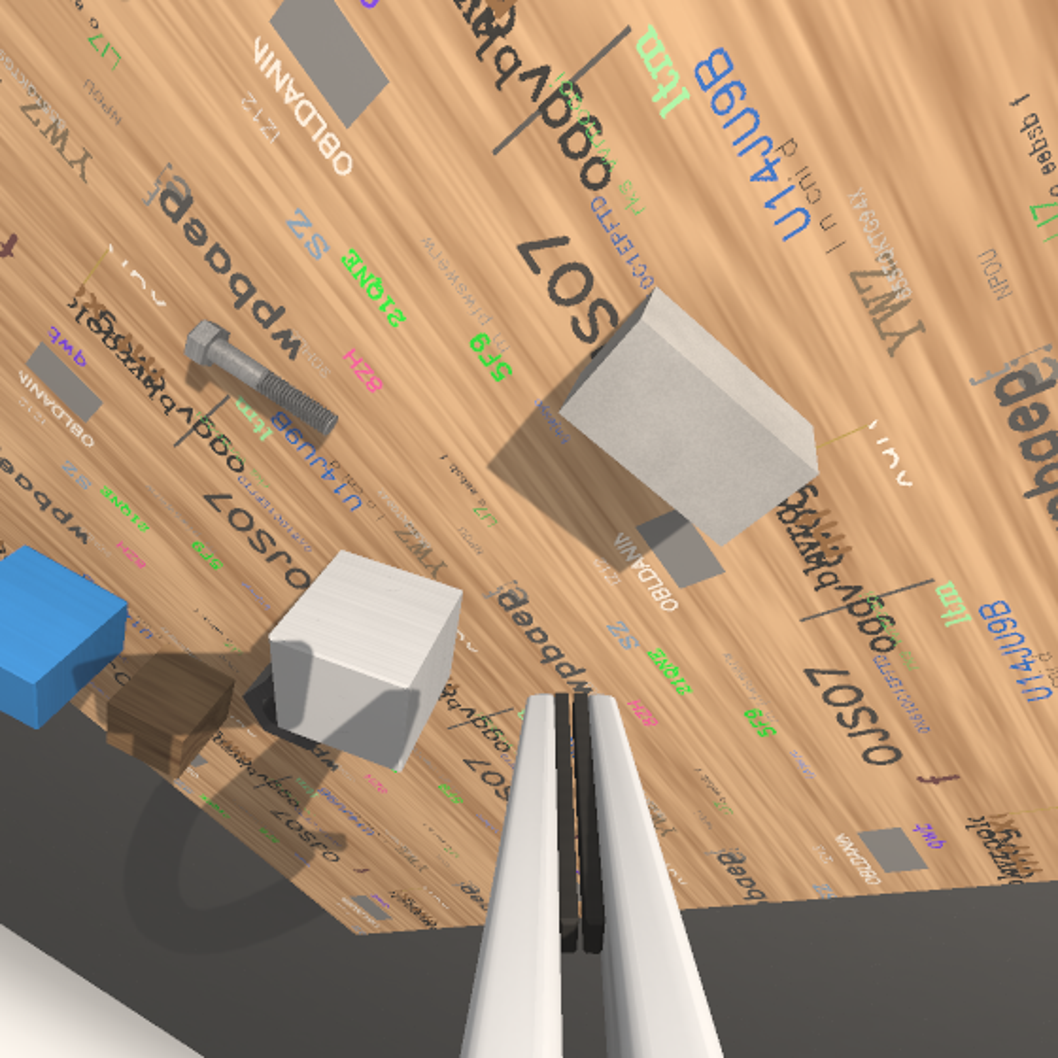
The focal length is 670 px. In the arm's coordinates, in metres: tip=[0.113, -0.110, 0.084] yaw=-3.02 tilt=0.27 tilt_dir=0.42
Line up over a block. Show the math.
Block: at (692, 420)
Spot straight below the gripper: (647, 446)
Gap right in the picture ≈ 0.012 m
Gap up in the picture ≈ 0.022 m
Picture right, in the arm's axes = (cos(yaw), sin(yaw)) = (cos(-3.02), sin(-3.02)) = (-0.993, -0.121)
Picture up, in the arm's axes = (-sin(yaw), cos(yaw)) = (0.121, -0.993)
Move = gap right · picture right + gap up · picture up = 0.012 · (-0.993, -0.121) + 0.022 · (0.121, -0.993) = (-0.009, -0.023) m
Goal = tip + move = (0.113, -0.110) + (-0.009, -0.023) = (0.104, -0.133) m
Distance to move = √((-0.009)² + (-0.023)²) = 0.025 m
Lined up to begin with (within 0.02 m)? 0.025 ≥ 0.02, so no
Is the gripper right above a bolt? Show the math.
Bolt: at (254, 373)
Spot straight below the gripper: (647, 446)
Gap right in the picture ≈ -0.121 m
Gap up in the picture ≈ 0.014 m
Picture right, in the arm's axes = (cos(yaw), sin(yaw)) = (cos(-3.02), sin(-3.02)) = (-0.993, -0.121)
Picture up, in the arm's axes = (-sin(yaw), cos(yaw)) = (0.121, -0.993)
Move = gap right · picture right + gap up · picture up = -0.121 · (-0.993, -0.121) + 0.014 · (0.121, -0.993) = (0.122, 0.001) m
Goal = tip + move = (0.113, -0.110) + (0.122, 0.001) = (0.235, -0.109) m
Distance to move = √(0.122² + 0.001²) = 0.122 m
Lined up (within 0.02 m)? 0.122 ≥ 0.02, so no
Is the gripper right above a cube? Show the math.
Cube: at (365, 658)
Spot straight below the gripper: (647, 446)
Gap right in the picture ≈ -0.078 m
Gap up in the picture ≈ -0.064 m
Picture right, in the arm's axes = (cos(yaw), sin(yaw)) = (cos(-3.02), sin(-3.02)) = (-0.993, -0.121)
Picture up, in the arm's axes = (-sin(yaw), cos(yaw)) = (0.121, -0.993)
Move = gap right · picture right + gap up · picture up = -0.078 · (-0.993, -0.121) + (-0.064) · (0.121, -0.993) = (0.070, 0.073) m
Goal = tip + move = (0.113, -0.110) + (0.070, 0.073) = (0.183, -0.037) m
Distance to move = √(0.070² + 0.073²) = 0.101 m
Lined up (within 0.02 m)? 0.101 ≥ 0.02, so no
